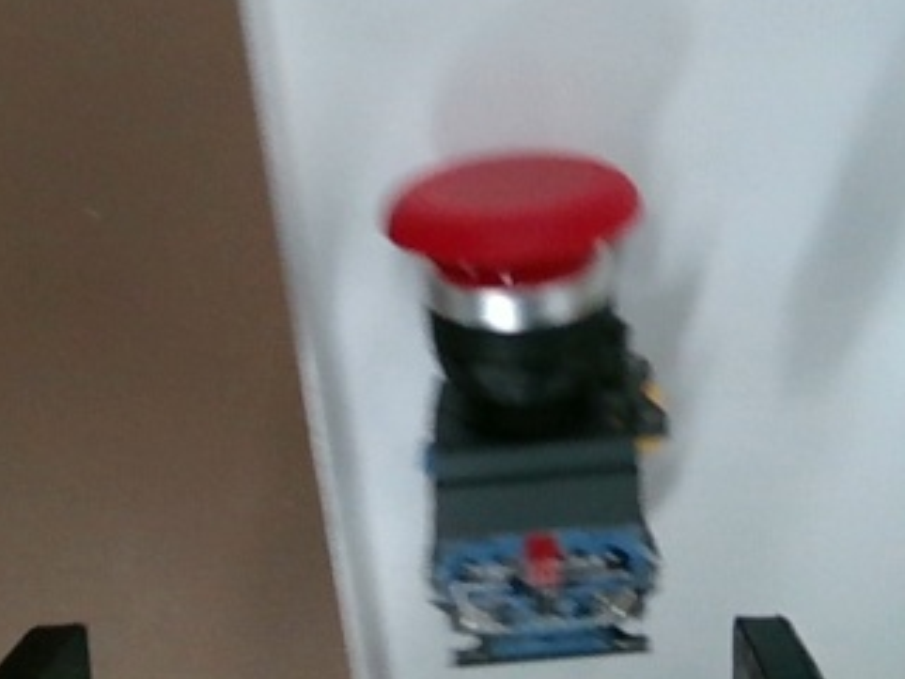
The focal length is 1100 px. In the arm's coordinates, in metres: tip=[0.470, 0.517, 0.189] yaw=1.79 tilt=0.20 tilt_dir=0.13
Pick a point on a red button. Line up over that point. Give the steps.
Red button: pixel (522, 409)
Going straight down, the gripper lands at: (443, 367)
Error right in the picture ≈ 0.018 m
Error up in the picture ≈ -0.007 m
Picture right, in the arm's axes = (cos(yaw), sin(yaw)) = (cos(1.79), sin(1.79)) = (-0.217, 0.976)
Picture up, in the arm's axes = (-sin(yaw), cos(yaw)) = (-0.976, -0.217)
Move = error right * picture right + error up * picture up = 0.018 * (-0.217, 0.976) + (-0.007) * (-0.976, -0.217) = (0.003, 0.019) m
Target = tip + move = (0.470, 0.517) + (0.003, 0.019) = (0.473, 0.536) m
Distance to move = sqrt(0.003^2 + 0.019^2) = 0.019 m
Lined up before the move (within 0.02 m)? 0.019 < 0.02, so yes
